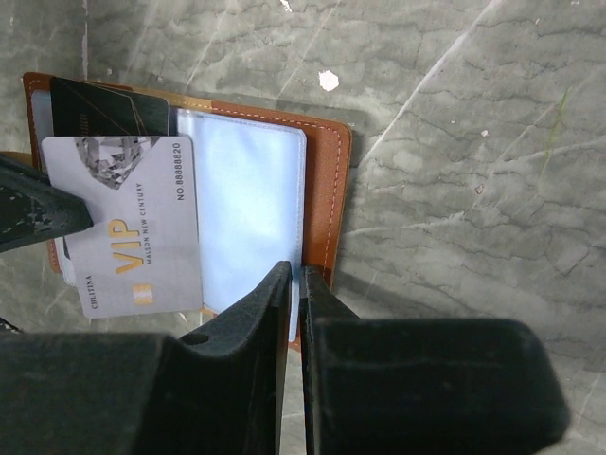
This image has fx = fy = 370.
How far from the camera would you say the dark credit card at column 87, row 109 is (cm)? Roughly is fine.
15 cm
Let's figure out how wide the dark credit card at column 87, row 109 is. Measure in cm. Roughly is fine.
2 cm
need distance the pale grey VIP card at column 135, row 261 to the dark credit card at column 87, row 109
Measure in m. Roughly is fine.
0.07 m
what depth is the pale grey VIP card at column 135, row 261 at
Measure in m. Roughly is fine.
0.17 m
